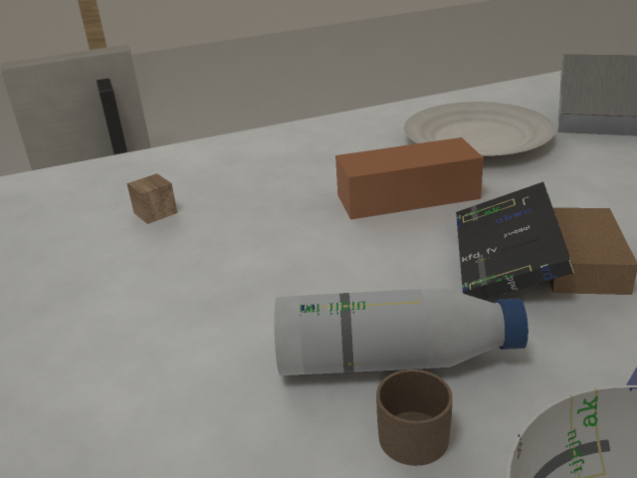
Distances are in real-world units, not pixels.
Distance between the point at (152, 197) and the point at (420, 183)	0.235 meters
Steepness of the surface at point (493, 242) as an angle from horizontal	23 deg
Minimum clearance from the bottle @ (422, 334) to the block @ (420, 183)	0.160 meters
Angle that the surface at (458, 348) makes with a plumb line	5 deg
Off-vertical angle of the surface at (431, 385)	0 deg
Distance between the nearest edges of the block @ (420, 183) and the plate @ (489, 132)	0.015 meters
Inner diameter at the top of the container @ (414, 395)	0.036 meters
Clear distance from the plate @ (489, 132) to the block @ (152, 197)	0.247 meters
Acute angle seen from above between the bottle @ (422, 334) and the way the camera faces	88 deg
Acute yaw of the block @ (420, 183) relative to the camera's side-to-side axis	12 deg
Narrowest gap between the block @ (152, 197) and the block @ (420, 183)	0.148 meters
